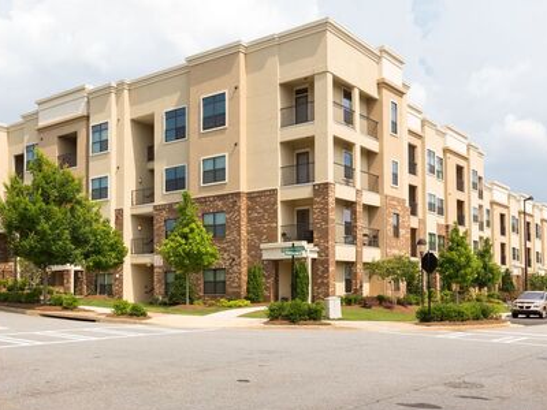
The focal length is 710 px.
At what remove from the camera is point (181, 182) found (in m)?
42.7

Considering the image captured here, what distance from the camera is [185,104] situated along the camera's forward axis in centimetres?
4305

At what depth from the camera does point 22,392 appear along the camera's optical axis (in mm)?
10386

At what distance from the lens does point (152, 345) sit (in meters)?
18.4

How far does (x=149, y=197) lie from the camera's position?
45.7 meters

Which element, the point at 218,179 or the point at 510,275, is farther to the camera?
the point at 510,275

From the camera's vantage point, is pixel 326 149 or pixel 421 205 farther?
pixel 421 205

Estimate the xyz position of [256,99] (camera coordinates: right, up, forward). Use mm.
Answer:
(-970, 5989, 39704)

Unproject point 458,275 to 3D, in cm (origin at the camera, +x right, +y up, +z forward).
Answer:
(1214, -461, 4728)

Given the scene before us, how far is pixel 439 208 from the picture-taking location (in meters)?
57.0

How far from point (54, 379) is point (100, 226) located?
23.4 metres

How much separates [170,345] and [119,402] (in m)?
8.74

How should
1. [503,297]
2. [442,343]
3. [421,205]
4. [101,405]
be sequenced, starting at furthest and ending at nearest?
[503,297]
[421,205]
[442,343]
[101,405]

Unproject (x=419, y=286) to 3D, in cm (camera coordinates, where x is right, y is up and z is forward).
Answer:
(900, -503, 4448)

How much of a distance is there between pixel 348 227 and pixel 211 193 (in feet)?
26.4

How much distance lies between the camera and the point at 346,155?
40674mm

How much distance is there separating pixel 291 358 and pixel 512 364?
472 centimetres

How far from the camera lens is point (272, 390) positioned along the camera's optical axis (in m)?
10.9

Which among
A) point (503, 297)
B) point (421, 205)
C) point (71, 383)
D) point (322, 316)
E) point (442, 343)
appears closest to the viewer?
point (71, 383)

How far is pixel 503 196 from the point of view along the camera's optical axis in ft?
258

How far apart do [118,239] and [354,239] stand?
13157 millimetres

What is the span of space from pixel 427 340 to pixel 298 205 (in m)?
19.0
